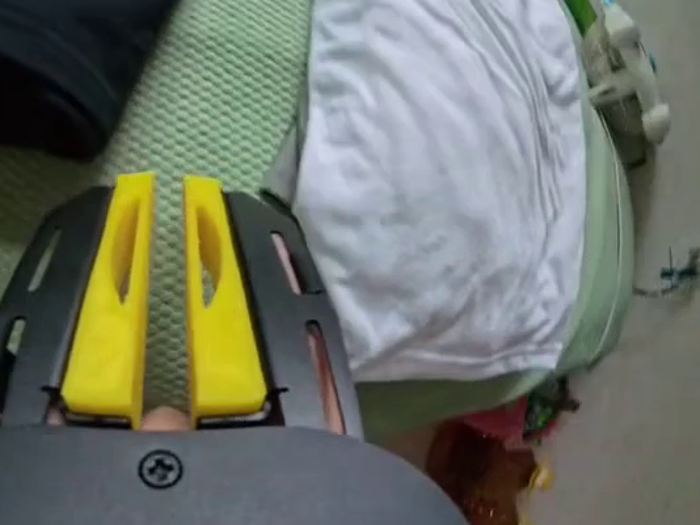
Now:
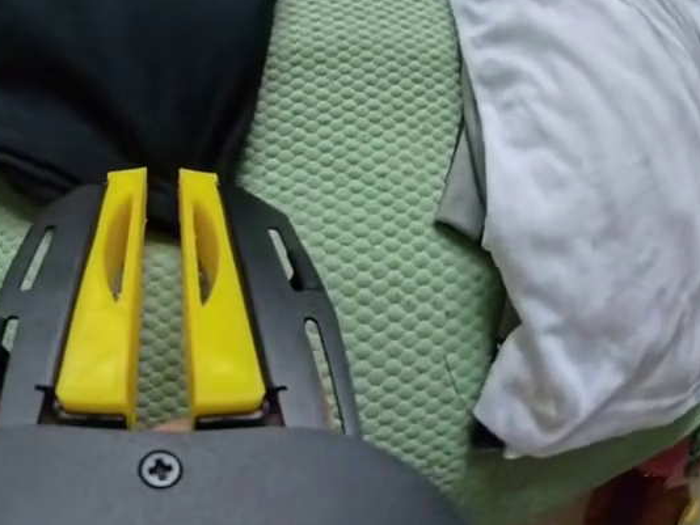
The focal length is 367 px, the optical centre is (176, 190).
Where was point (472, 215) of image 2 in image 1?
[288, 188]
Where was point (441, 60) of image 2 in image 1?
[291, 63]
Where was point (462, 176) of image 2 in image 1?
[286, 157]
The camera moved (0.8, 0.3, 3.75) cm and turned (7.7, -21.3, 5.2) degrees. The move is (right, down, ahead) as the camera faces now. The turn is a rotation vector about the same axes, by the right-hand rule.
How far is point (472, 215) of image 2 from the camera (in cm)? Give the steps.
Same point in image 1: (288, 188)
Lens distortion: too large to triangulate
Estimated depth ≈ 12.8 cm
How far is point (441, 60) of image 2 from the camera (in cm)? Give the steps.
Same point in image 1: (291, 63)
Lens distortion: too large to triangulate
Estimated depth ≈ 16.2 cm
